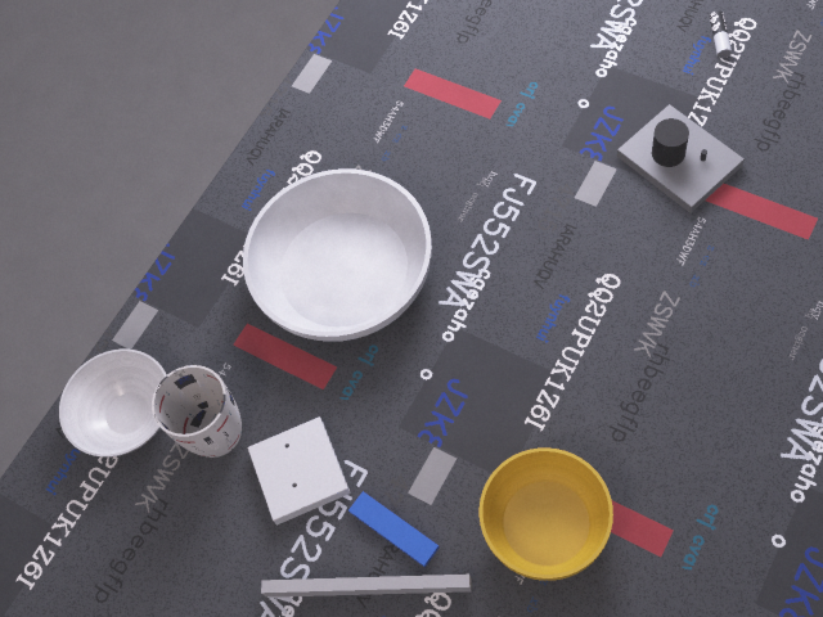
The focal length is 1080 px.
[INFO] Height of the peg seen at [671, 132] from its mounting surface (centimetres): 3 cm
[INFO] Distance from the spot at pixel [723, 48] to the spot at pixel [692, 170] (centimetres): 15 cm
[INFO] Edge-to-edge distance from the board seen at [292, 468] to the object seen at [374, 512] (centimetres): 1 cm
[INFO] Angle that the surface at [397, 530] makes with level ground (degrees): 0 degrees
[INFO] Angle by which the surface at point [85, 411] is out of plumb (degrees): 50 degrees
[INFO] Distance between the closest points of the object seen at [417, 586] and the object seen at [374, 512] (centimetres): 1 cm
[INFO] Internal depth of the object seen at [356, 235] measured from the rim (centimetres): 4 cm
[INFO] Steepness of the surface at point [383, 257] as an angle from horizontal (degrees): 0 degrees
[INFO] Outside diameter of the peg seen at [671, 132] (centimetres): 3 cm
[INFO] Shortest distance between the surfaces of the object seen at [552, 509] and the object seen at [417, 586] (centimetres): 3 cm
